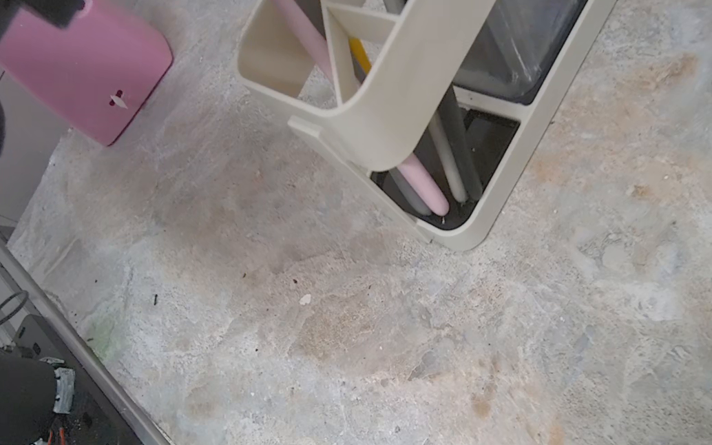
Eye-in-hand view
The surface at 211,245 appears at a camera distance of 15.5 in.
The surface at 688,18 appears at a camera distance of 9.1 in.
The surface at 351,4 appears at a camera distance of 7.8 in.
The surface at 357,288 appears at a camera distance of 11.5 in.
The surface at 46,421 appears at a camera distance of 15.6 in.
